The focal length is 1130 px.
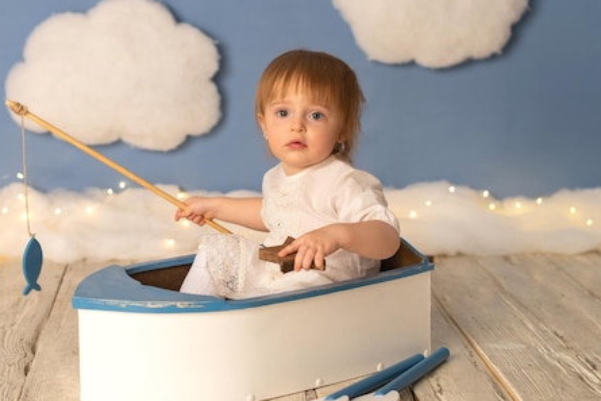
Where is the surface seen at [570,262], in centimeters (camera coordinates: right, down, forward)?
(54, 13, 232)

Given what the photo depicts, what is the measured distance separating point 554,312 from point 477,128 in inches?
21.9

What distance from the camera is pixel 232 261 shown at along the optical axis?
1696mm

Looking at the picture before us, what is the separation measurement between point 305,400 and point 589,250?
39.5 inches

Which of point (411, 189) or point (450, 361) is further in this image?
point (411, 189)

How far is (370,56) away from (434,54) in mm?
131

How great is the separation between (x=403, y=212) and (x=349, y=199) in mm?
728

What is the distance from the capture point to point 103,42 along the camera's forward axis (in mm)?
2302

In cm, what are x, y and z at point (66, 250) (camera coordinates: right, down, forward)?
(-48, 10, 230)

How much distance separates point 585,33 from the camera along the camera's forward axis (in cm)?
242

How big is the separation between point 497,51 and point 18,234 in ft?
3.50

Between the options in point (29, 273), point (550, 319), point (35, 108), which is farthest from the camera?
point (35, 108)

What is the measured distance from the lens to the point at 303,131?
1.70 metres

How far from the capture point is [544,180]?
246cm

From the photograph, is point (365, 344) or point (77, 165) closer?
point (365, 344)

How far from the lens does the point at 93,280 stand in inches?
61.8

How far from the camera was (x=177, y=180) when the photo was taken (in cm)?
239

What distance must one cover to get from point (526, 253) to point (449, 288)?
1.00 feet

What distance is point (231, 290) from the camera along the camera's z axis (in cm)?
169

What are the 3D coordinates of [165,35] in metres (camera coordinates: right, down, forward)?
(-0.28, -0.34, 2.30)

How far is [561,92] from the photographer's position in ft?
7.97

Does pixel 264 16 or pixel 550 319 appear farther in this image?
pixel 264 16

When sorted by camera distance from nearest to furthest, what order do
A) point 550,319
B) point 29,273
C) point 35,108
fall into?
point 29,273 → point 550,319 → point 35,108
